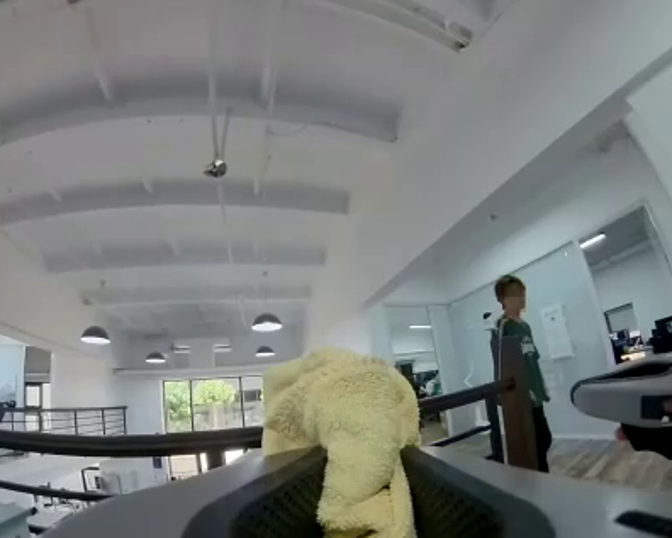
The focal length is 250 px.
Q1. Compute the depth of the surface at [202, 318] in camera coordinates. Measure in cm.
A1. 599.6

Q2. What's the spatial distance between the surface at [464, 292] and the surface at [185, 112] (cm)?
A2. 458.8

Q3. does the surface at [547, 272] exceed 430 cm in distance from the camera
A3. no

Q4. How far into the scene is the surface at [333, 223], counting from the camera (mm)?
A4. 4525

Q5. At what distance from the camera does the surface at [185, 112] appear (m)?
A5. 2.184

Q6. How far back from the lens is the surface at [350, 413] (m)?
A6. 0.081

